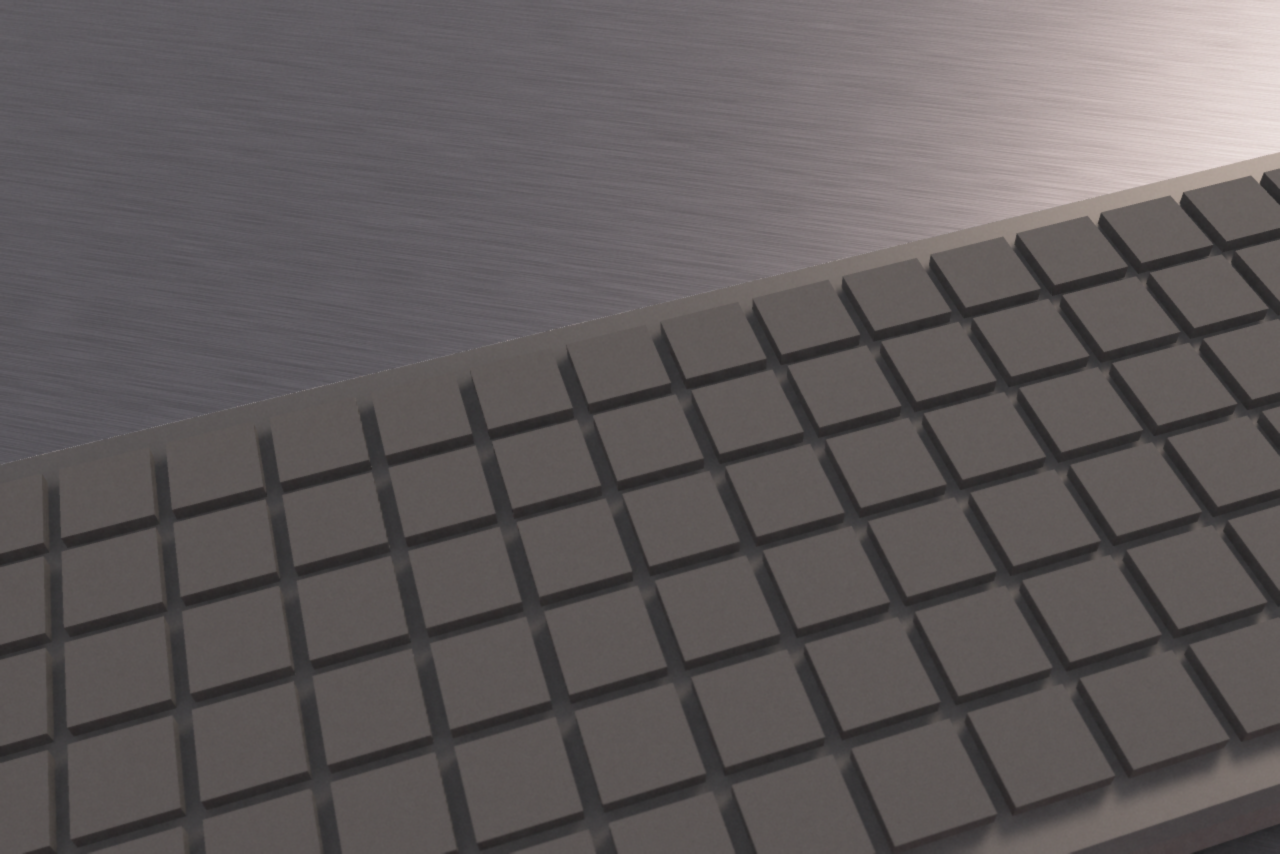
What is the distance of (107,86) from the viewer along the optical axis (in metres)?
0.347

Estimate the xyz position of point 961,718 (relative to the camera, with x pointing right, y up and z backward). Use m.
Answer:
(0.050, -0.045, -0.208)

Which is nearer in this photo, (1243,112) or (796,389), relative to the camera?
(796,389)

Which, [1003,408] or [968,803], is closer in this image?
[968,803]

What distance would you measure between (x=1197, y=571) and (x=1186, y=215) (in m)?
0.089

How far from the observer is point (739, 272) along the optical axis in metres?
0.294

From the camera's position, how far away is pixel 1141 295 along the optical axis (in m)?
0.261

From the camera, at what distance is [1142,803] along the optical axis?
0.198m

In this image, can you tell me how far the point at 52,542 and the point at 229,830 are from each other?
2.75 inches

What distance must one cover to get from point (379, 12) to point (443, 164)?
0.070m

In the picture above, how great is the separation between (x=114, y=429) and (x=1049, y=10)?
0.253m

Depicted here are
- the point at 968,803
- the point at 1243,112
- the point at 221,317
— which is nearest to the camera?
the point at 968,803

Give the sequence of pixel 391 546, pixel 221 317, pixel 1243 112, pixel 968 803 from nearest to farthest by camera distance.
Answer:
1. pixel 968 803
2. pixel 391 546
3. pixel 221 317
4. pixel 1243 112

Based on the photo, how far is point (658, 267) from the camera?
0.970ft

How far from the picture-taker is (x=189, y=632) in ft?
0.721

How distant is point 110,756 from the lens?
206mm

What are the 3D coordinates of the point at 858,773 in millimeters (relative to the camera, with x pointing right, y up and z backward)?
(33, -52, -202)

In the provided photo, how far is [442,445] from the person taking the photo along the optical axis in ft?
0.803

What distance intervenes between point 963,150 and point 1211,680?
5.99 inches

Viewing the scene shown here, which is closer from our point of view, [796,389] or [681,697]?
[681,697]

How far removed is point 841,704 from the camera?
0.678 feet

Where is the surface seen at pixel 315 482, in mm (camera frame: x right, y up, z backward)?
(-58, -10, -242)

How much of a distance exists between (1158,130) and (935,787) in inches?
7.51
